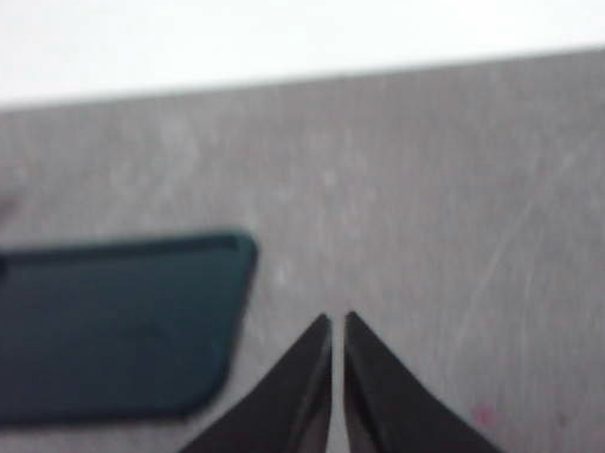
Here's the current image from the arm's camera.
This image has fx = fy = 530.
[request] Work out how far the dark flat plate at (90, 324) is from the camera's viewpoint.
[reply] 35.5 centimeters
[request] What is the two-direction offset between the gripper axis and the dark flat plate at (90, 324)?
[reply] left by 16.2 centimeters and down by 13.2 centimeters
